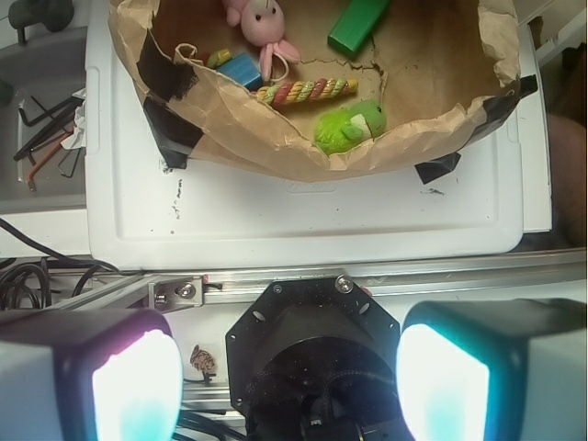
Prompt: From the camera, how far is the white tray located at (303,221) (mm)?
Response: 273 millimeters

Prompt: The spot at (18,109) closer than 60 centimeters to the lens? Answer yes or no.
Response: yes

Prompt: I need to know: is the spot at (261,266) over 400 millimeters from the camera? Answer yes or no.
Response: no

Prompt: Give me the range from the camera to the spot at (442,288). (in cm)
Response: 28 centimeters

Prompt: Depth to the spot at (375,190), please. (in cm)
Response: 28 centimeters

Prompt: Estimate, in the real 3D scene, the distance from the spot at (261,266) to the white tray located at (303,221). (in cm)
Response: 6 centimeters

